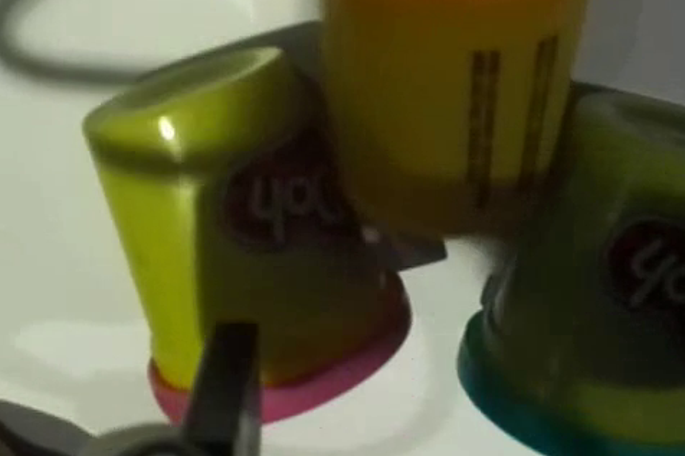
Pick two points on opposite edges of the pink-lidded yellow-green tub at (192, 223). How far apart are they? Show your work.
Real size ~ 3.9 cm
Edges: (130, 267), (348, 207)
Apparent size = sqrt((348 - 130)**2 + (267 - 207)**2) = 226 px
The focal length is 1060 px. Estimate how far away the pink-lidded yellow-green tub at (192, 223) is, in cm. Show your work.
Distance from the camera = focal length * real size / apparent size = 1060 * 3.9 / 226 = 18.3 cm
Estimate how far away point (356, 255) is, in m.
0.187
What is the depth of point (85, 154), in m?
0.215
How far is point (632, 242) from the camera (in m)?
0.171
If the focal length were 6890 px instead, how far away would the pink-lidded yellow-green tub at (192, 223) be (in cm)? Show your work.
Distance from the camera = focal length * real size / apparent size = 6890 * 3.9 / 226 = 118.9 cm
